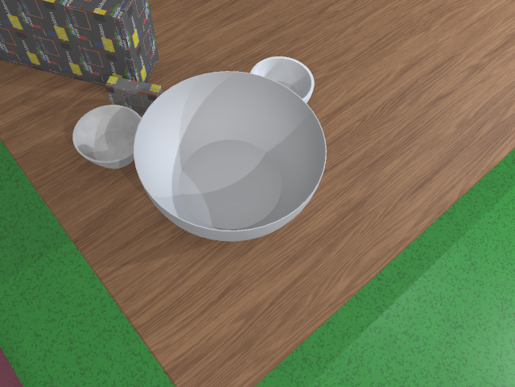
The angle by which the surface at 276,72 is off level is 70 degrees.
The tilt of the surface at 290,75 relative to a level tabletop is 69 degrees.
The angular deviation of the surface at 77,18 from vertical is 0 degrees.
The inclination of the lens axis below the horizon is 61 degrees.
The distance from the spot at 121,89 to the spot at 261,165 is 23.7 centimetres.
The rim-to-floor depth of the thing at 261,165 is 9.9 centimetres.
